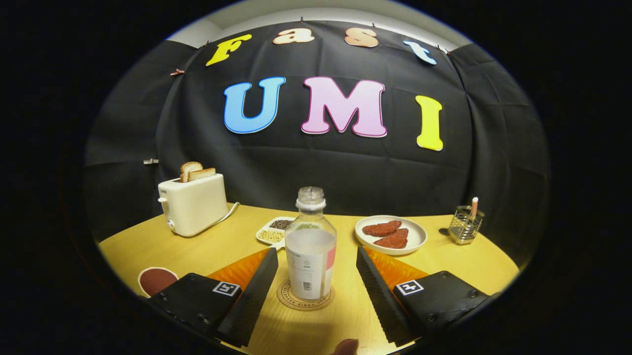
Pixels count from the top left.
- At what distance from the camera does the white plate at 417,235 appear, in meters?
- Approximately 0.345 m.
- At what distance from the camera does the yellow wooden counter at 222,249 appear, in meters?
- Approximately 0.297 m.
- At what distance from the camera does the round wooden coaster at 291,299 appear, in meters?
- Approximately 0.159 m.
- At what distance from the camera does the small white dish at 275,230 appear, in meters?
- Approximately 0.389 m.
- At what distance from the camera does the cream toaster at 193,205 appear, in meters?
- Approximately 0.318 m.
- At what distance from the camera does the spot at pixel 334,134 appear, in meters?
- Approximately 0.578 m.
